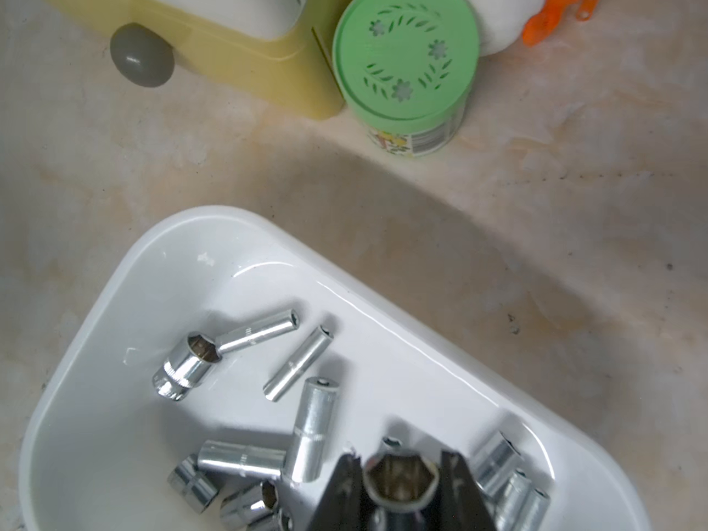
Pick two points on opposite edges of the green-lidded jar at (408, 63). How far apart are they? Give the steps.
Physical size ≈ 6.4 cm
Edge pixels: (333, 43), (473, 81)
Size in pixels = sqrt((473 - 333)^2 + (81 - 43)^2) = 145 px
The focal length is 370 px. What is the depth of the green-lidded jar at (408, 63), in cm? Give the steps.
Distance = focal length * physical size / size in pixels = 370 * 6.4 / 145 = 16.3 cm
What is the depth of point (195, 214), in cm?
15.8
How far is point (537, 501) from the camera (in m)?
0.191
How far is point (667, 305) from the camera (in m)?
0.198
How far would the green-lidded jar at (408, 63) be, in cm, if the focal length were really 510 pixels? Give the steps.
Distance = focal length * physical size / size in pixels = 510 * 6.4 / 145 = 22.5 cm
